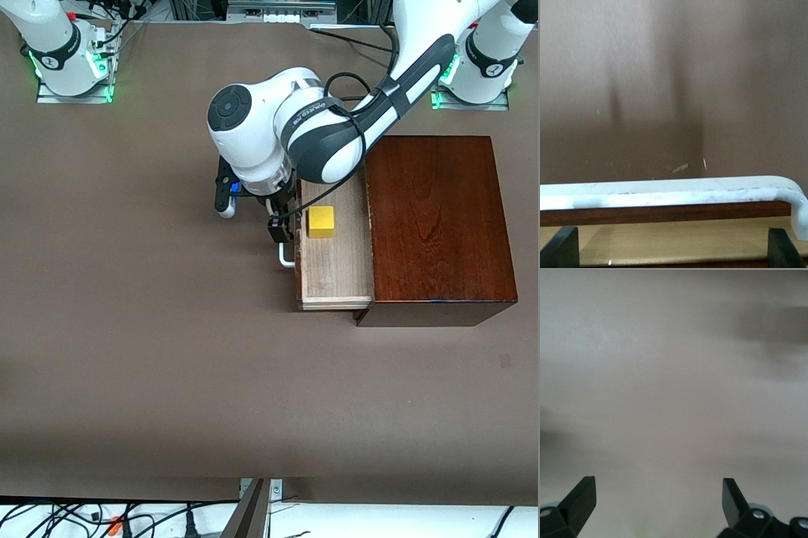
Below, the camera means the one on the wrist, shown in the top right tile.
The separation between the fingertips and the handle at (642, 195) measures 1.1 inches.
